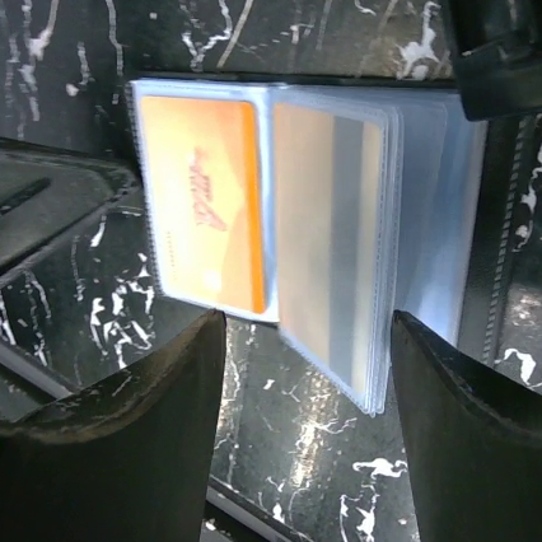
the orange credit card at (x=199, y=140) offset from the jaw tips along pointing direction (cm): 7.7
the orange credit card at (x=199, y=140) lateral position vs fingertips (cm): left: 4.3
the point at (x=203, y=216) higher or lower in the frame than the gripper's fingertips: higher
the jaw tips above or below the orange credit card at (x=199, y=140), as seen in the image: below
